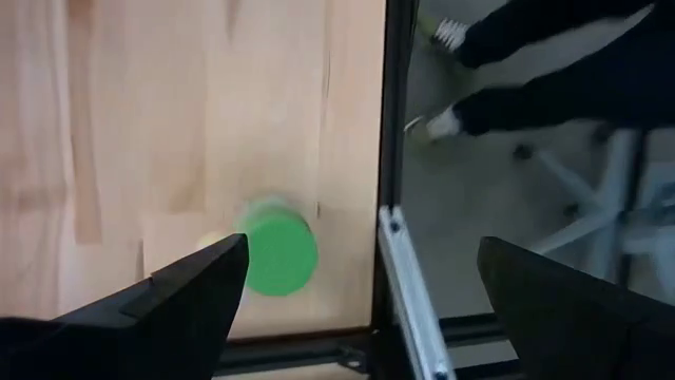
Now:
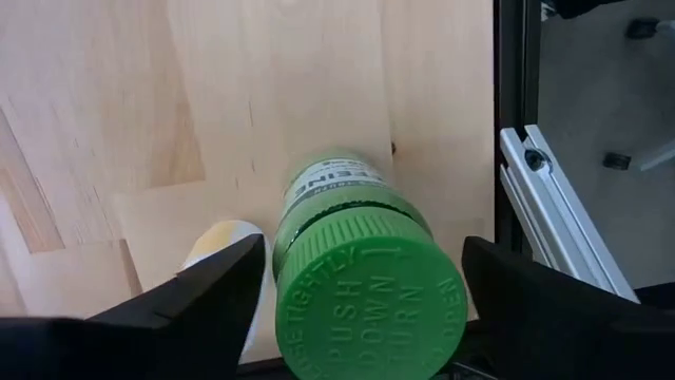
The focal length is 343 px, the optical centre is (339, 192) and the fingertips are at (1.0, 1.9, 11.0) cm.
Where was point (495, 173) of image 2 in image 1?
[375, 232]
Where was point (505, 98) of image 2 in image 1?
[384, 184]
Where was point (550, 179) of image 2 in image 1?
[401, 240]
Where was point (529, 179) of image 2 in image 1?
[391, 239]
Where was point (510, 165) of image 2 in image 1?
[382, 228]
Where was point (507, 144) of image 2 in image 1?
[382, 215]
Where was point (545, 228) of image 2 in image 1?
[396, 272]
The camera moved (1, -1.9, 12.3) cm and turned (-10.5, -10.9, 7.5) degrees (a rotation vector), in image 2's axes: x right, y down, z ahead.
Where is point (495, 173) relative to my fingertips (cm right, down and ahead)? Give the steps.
In image 1: (375, 232)
Lens distortion: small
With the camera's turn undone = (375, 232) rotated by (10.5, 10.9, -7.5) degrees = (444, 160)
Disparity in x = 444 - 495 = -51 px
Pixels from centre = 444 - 339 = 105 px
Depth = (focal length * move right - pixels from centre * move ahead) / disparity = (343 * 1 - 105 * 12.3) / (-51) = (343 - 1291.5) / (-51) = -948.5 / (-51) = 18.6 cm
Right of the camera = (x - centre x) * depth / focal length = (495 - 339) * 18.6 / 343 = 8.5 cm
Down from the camera = (y - centre y) * depth / focal length = (173 - 192) * 18.6 / 343 = -1.0 cm
From the fingertips = (right, down, depth) - fingertips = (8.5, -1.0, 18.6) - (1.0, 1.9, 11.0) = (7.5, -2.9, 7.6) cm
Is that point where the fingertips would close? no
